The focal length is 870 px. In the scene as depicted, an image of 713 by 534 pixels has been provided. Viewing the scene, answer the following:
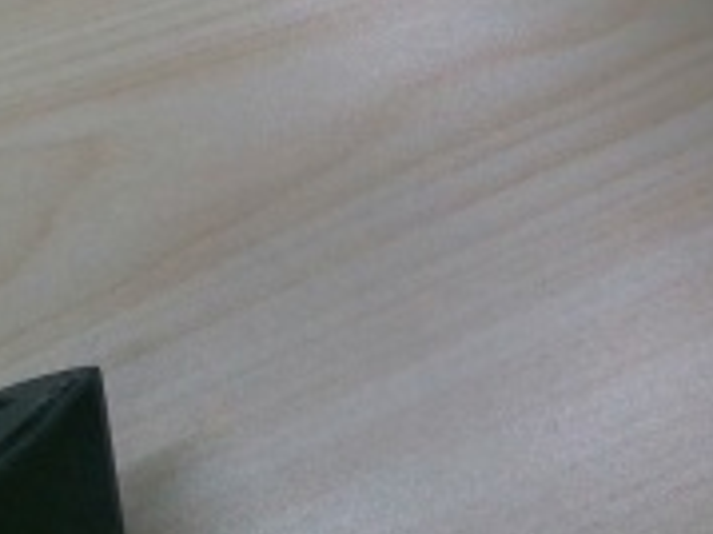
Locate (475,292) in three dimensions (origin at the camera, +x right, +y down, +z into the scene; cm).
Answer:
(2.1, 0.5, 15.1)

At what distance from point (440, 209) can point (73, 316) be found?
0.068 meters

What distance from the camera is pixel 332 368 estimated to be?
147 mm

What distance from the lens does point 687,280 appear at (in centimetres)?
14.8

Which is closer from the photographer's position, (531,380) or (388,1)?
(531,380)

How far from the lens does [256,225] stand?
0.164 m

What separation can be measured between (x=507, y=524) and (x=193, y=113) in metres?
0.103

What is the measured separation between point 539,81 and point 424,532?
3.74 inches

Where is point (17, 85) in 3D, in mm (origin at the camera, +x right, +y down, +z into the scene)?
(-68, -36, 188)

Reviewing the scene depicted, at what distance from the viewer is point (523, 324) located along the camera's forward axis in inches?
5.80

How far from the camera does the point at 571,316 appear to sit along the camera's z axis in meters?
0.147

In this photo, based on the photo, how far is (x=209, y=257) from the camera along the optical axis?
0.162 metres

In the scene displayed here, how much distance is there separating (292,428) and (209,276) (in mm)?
34

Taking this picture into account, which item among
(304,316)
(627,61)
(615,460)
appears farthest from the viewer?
(627,61)

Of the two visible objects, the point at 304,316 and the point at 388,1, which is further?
the point at 388,1

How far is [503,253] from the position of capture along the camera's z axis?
0.155 meters

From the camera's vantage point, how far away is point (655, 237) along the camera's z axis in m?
0.154

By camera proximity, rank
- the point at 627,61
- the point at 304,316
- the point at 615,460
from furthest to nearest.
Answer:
the point at 627,61 → the point at 304,316 → the point at 615,460

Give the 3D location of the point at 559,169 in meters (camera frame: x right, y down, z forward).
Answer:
(0.039, -0.019, 0.164)

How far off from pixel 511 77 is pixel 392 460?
8.4cm

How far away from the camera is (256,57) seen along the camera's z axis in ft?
0.613

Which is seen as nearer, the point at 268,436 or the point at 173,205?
the point at 268,436

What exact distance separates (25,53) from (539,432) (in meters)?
0.133
